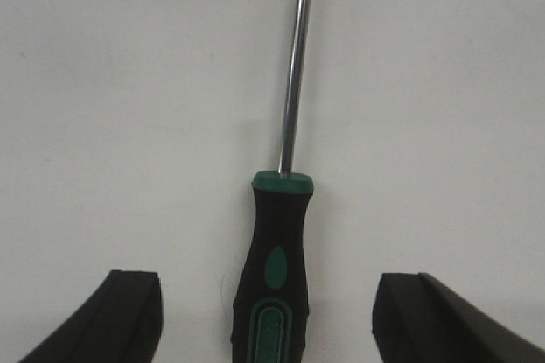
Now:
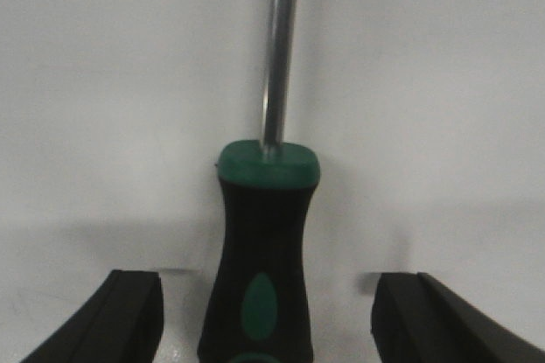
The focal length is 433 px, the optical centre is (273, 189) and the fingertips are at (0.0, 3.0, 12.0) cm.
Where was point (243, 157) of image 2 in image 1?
[268, 176]
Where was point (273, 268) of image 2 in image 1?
[285, 244]
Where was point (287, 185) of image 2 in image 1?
[293, 191]
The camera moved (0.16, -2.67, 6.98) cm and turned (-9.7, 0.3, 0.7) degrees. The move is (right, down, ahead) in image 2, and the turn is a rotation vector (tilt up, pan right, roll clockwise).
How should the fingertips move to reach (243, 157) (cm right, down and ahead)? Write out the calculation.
In image 1: (268, 176)
Lens distortion: small
Corrected for the turn = (268, 176) rotated by (9.7, -0.3, -0.7) degrees = (265, 102)
Shift in y = 102 - 157 = -55 px
Pixels from centre = 102 - 189 = -87 px
Depth = (focal length * move down - pixels from centre * move ahead) / shift = (433 * (-2.67) - (-87) * 6.98) / (-55) = (-1156.11 - (-607.26)) / (-55) = -548.85 / (-55) = 10.0 cm
Right of the camera = (x - centre x) * depth / focal length = (243 - 273) * 10.0 / 433 = -0.7 cm
Down from the camera = (y - centre y) * depth / focal length = (157 - 189) * 10.0 / 433 = -0.7 cm
From the fingertips = (right, down, depth) - fingertips = (-0.7, -0.7, 10.0) - (0.0, 3.0, 12.0) = (-0.7, -3.7, -2.0) cm
Between the fingers? no
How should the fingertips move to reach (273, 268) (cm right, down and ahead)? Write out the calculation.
In image 1: (285, 244)
Lens distortion: small
Corrected for the turn = (285, 244) rotated by (9.7, -0.3, -0.7) degrees = (283, 170)
Shift in y = 170 - 268 = -98 px
Pixels from centre = 170 - 189 = -19 px
Depth = (focal length * move down - pixels from centre * move ahead) / shift = (433 * (-2.67) - (-19) * 6.98) / (-98) = (-1156.11 - (-132.62)) / (-98) = -1023.49 / (-98) = 10.4 cm
Right of the camera = (x - centre x) * depth / focal length = (273 - 273) * 10.4 / 433 = 0.0 cm
Down from the camera = (y - centre y) * depth / focal length = (268 - 189) * 10.4 / 433 = 1.9 cm
From the fingertips = (right, down, depth) - fingertips = (0.0, 1.9, 10.4) - (0.0, 3.0, 12.0) = (0.0, -1.1, -1.6) cm
Between the fingers? maybe
